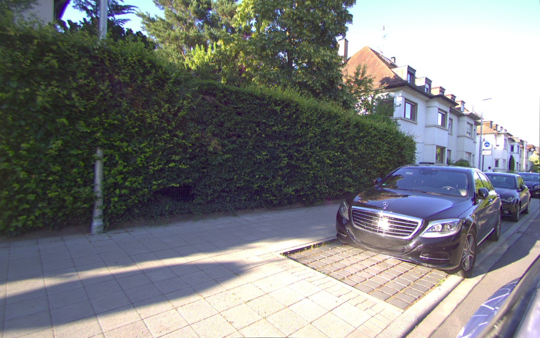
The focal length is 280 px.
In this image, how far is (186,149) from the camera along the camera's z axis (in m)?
5.76

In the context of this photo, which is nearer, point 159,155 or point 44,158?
point 44,158

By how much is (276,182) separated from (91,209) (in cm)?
415

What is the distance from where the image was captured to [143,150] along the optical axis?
5049mm

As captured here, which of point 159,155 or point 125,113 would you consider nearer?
point 125,113

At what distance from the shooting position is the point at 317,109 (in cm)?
791

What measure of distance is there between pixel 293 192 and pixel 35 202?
5576 mm

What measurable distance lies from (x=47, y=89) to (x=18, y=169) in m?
1.17

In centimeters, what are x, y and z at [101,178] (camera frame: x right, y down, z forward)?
(-277, 20, 471)

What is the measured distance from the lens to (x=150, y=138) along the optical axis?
5137 mm

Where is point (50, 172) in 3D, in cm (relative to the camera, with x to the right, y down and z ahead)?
(-332, 10, 429)

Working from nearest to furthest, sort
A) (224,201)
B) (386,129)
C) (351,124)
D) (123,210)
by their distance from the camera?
(123,210) → (224,201) → (351,124) → (386,129)

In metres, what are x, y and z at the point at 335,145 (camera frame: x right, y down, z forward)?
(2.18, -0.61, 8.80)

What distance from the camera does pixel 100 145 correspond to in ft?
15.3

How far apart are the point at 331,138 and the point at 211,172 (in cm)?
406

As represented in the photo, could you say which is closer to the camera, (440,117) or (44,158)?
(44,158)

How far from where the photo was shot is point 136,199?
16.8 ft

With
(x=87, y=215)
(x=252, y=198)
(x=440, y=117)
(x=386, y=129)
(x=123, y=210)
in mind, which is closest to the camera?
(x=87, y=215)

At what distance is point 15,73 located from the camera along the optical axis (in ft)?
12.5

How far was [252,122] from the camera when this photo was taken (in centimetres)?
657

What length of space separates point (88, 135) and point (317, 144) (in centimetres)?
572

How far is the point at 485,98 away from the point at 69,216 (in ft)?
94.8

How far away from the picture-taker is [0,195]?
3893 millimetres
